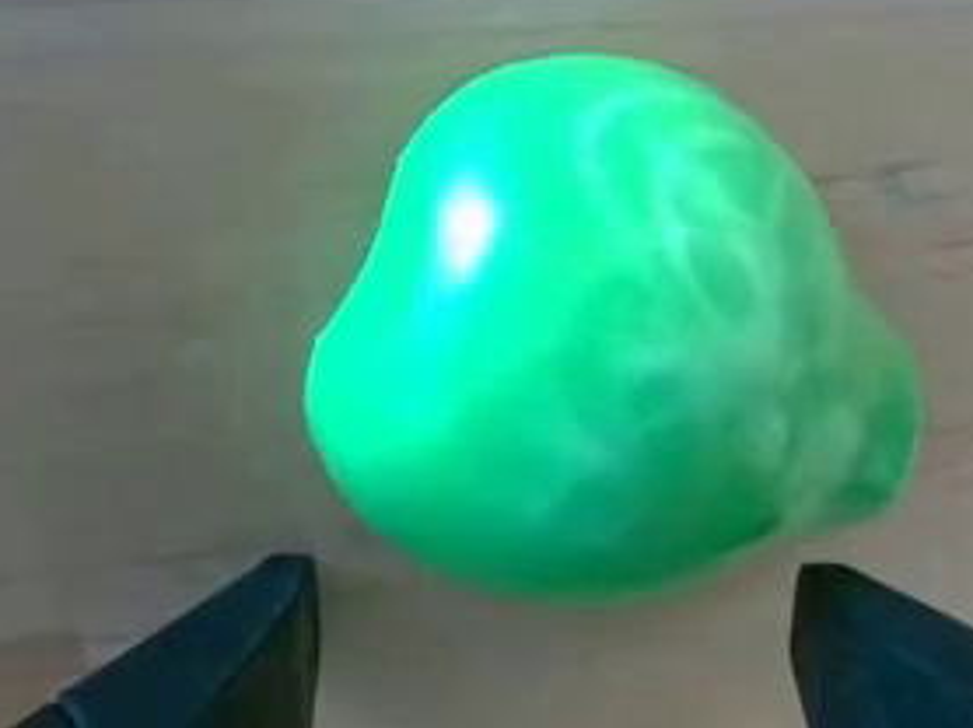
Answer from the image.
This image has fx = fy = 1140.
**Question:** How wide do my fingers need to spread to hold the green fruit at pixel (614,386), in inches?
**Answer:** 1.7 inches

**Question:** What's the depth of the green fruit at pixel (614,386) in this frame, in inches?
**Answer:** 3.2 inches

